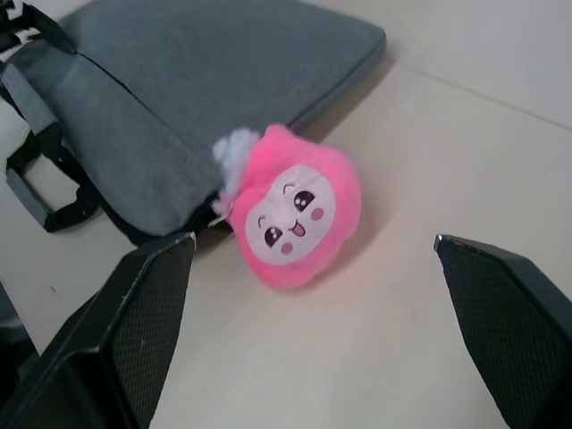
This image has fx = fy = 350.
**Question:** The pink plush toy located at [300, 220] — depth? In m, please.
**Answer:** 0.200 m.

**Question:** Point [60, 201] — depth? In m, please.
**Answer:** 0.316 m.

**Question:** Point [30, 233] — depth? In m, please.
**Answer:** 0.307 m.

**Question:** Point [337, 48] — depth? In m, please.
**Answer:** 0.290 m.

